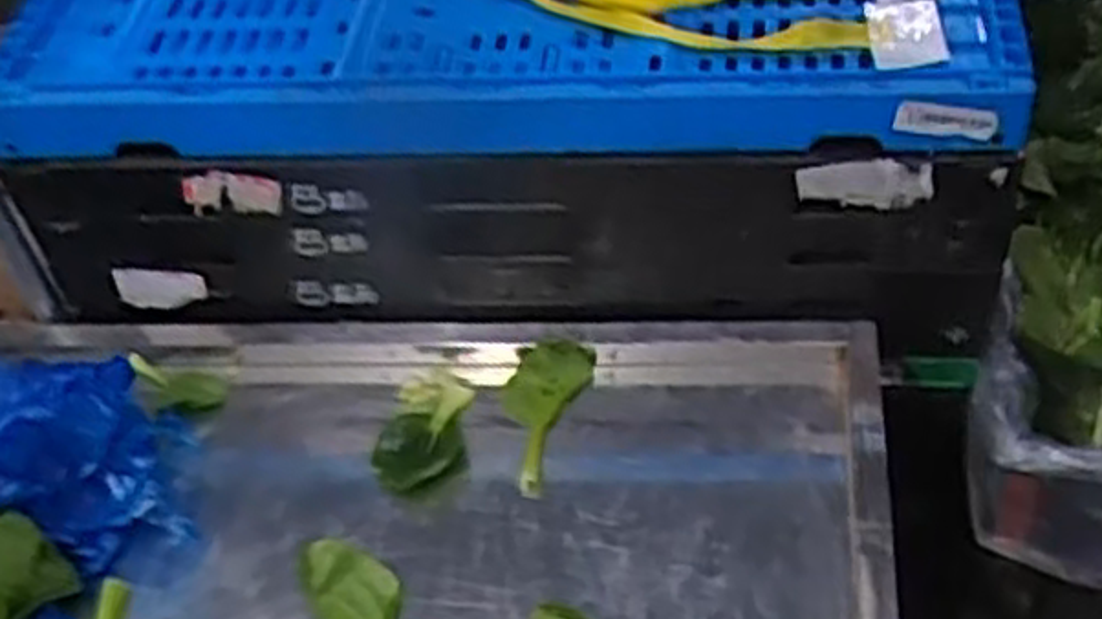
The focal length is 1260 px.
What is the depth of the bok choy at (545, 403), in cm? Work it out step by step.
Edge pixels: (589, 347), (521, 493)
Actual size ≈ 9.7 cm
Size in pixels = √((589 - 521)² + (493 - 347)²) = 161 px
Distance from the camera = focal length × actual size / size in pixels = 1260 × 9.7 / 161 = 75.9 cm
